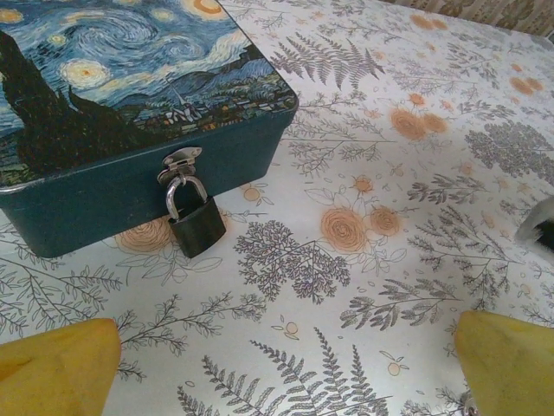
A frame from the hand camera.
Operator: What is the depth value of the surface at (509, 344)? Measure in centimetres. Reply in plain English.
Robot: Along the camera's viewing axis, the surface at (509, 344) is 7.3 centimetres out.
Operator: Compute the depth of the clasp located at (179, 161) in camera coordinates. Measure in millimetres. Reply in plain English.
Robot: Looking through the camera, the clasp located at (179, 161) is about 185 millimetres away.
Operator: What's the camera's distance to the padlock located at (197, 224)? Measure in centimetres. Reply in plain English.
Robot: From the lens, the padlock located at (197, 224) is about 20.8 centimetres away.
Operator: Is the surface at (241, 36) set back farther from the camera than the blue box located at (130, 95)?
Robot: Yep.
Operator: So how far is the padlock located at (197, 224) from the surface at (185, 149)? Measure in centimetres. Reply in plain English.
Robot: A string stretched from the padlock located at (197, 224) to the surface at (185, 149) would measure 5.1 centimetres.
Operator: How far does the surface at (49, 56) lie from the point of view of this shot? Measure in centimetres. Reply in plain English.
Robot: In this image, the depth of the surface at (49, 56) is roughly 17.7 centimetres.
